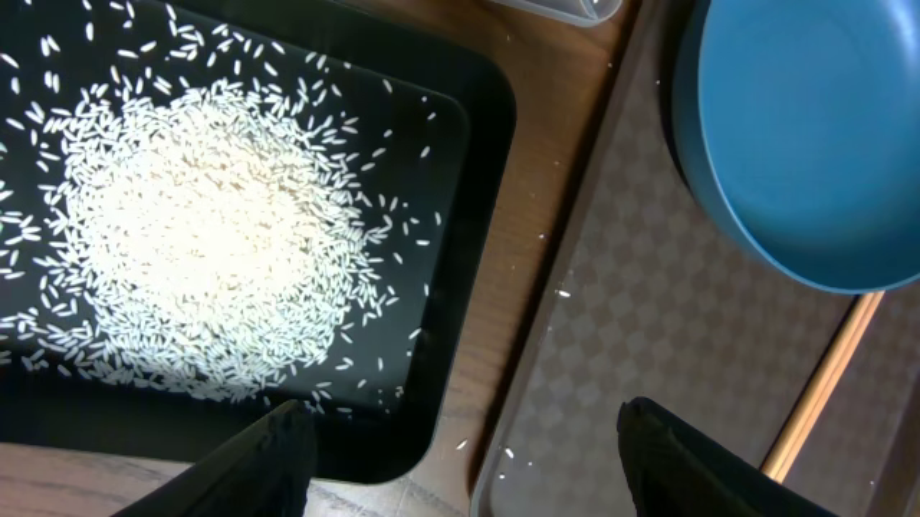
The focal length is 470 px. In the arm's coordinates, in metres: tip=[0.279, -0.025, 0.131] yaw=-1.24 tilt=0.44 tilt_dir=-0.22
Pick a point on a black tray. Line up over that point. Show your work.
Black tray: at (68, 414)
Going straight down, the gripper lands at: (393, 302)
Offset right in the picture ≈ -0.136 m
Offset up in the picture ≈ -0.042 m
Picture right, in the arm's axes = (cos(yaw), sin(yaw)) = (cos(-1.24), sin(-1.24)) = (0.325, -0.946)
Picture up, in the arm's axes = (-sin(yaw), cos(yaw)) = (0.946, 0.325)
Move = offset right * picture right + offset up * picture up = -0.136 * (0.325, -0.946) + (-0.042) * (0.946, 0.325) = (-0.084, 0.115) m
Goal = tip + move = (0.279, -0.025) + (-0.084, 0.115) = (0.195, 0.090) m
Distance to move = sqrt((-0.084)^2 + 0.115^2) = 0.142 m
Lined up already (within 0.02 m)? 0.142 >= 0.02, so no
